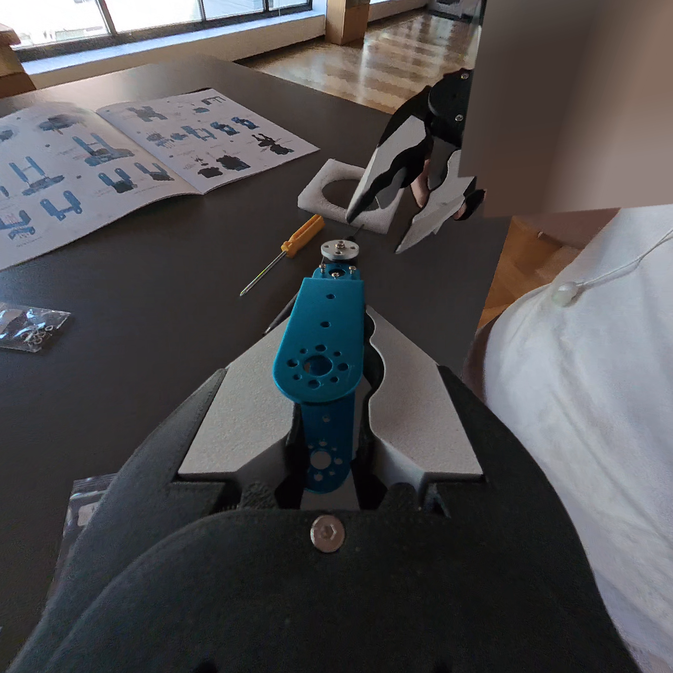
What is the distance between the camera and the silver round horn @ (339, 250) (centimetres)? That's 14.5 centimetres.
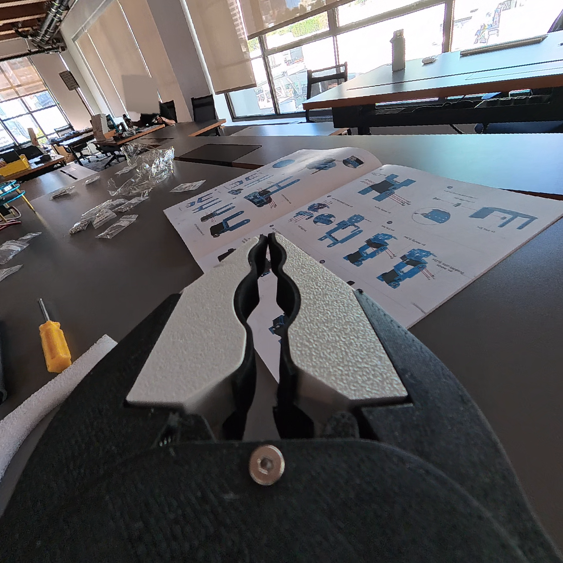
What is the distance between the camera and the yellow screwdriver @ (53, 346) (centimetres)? That's 24.5 centimetres.
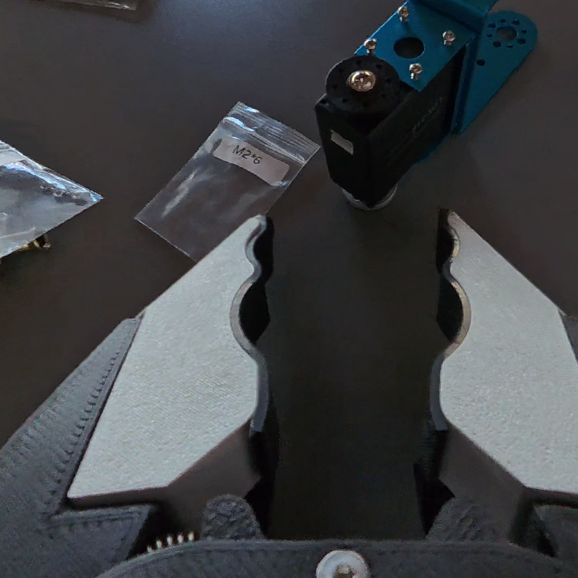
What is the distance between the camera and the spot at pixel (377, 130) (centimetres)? That's 11.6 centimetres.
